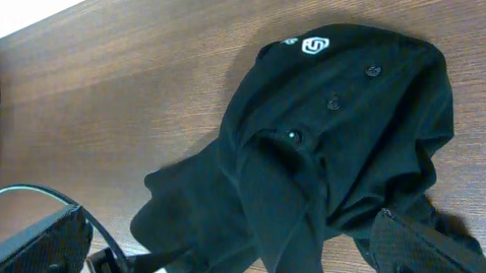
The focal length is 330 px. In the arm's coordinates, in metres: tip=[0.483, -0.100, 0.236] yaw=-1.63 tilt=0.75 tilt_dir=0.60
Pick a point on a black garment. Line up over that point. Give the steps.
Black garment: at (336, 129)
Spot straight below the gripper: (350, 177)
Offset right in the picture ~ -0.008 m
Offset up in the picture ~ 0.037 m
Picture right, in the arm's axes = (cos(yaw), sin(yaw)) = (cos(-1.63), sin(-1.63)) = (-0.059, -0.998)
Picture up, in the arm's axes = (-sin(yaw), cos(yaw)) = (0.998, -0.059)
Move = offset right * picture right + offset up * picture up = -0.008 * (-0.059, -0.998) + 0.037 * (0.998, -0.059) = (0.037, 0.006) m
New position = tip + move = (0.483, -0.100) + (0.037, 0.006) = (0.520, -0.094) m
Length of the move = sqrt(0.037**2 + 0.006**2) = 0.037 m
Lined up to begin with (within 0.02 m)? 0.037 >= 0.02, so no
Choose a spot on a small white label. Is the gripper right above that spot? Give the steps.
Small white label: at (315, 44)
Spot straight below the gripper: (350, 177)
Offset right in the picture ~ -0.024 m
Offset up in the picture ~ 0.110 m
Picture right, in the arm's axes = (cos(yaw), sin(yaw)) = (cos(-1.63), sin(-1.63)) = (-0.059, -0.998)
Picture up, in the arm's axes = (-sin(yaw), cos(yaw)) = (0.998, -0.059)
Move = offset right * picture right + offset up * picture up = -0.024 * (-0.059, -0.998) + 0.110 * (0.998, -0.059) = (0.111, 0.017) m
New position = tip + move = (0.483, -0.100) + (0.111, 0.017) = (0.594, -0.083) m
Length of the move = sqrt(0.111**2 + 0.017**2) = 0.112 m
Lined up (within 0.02 m)? 0.112 >= 0.02, so no
